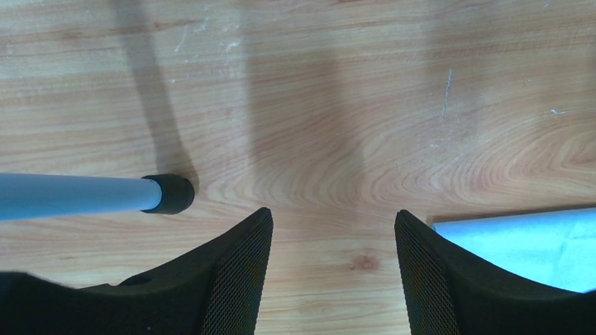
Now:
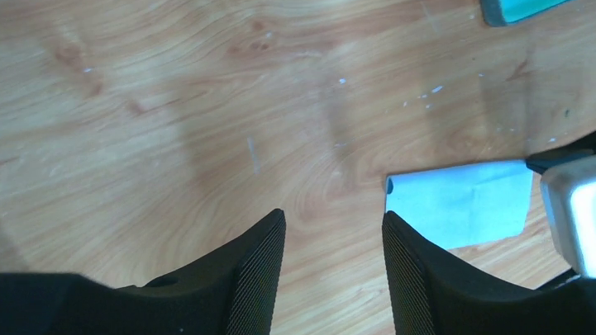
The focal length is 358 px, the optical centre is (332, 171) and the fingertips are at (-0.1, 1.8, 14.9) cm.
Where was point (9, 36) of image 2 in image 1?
out of view
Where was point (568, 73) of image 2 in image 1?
out of view
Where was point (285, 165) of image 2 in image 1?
[480, 116]
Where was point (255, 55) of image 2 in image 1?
out of view
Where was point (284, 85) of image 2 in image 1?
[526, 11]
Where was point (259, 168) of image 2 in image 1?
[448, 111]
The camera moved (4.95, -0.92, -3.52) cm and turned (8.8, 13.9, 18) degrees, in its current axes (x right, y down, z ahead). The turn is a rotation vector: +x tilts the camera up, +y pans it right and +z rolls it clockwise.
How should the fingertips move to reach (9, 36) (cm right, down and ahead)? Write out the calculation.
In image 1: out of view, so can't triangulate
Estimated depth ≈ 16.0 cm
Right of the camera ≈ -14.7 cm
Down from the camera ≈ -6.1 cm
From the fingertips = (right, down, depth) - fingertips = (-14.7, -6.1, 16.0) - (-0.1, 1.8, 14.9) = (-14.6, -7.9, 1.1) cm
If I closed now, would that point be between the fingertips? no
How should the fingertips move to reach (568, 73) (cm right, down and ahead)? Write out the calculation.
In image 1: out of view, so can't triangulate
Estimated depth ≈ 28.6 cm
Right of the camera ≈ 19.1 cm
Down from the camera ≈ -7.9 cm
From the fingertips = (right, down, depth) - fingertips = (19.1, -7.9, 28.6) - (-0.1, 1.8, 14.9) = (19.2, -9.7, 13.7) cm
If I closed now, would that point be between the fingertips? no
